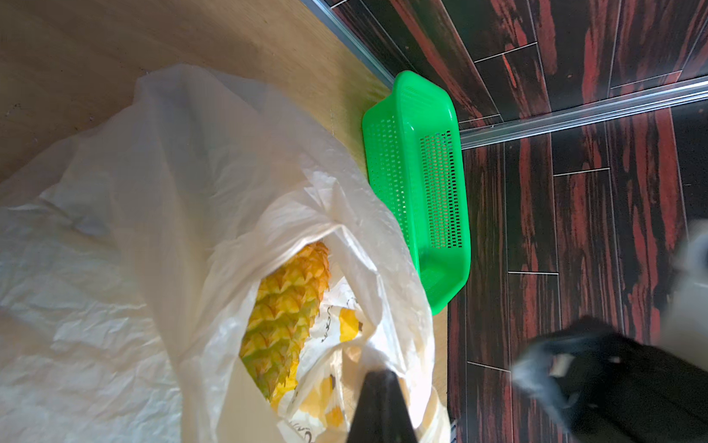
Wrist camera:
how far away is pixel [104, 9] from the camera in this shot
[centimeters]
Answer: 24.9 cm or so.
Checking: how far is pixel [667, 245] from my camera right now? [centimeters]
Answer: The depth is 53.6 cm.
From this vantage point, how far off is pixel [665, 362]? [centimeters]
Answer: Somewhere near 15.8 cm.
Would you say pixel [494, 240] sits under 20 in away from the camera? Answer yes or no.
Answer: no
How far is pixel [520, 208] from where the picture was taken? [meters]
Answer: 0.715 m.
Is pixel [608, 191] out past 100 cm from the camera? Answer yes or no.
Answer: no
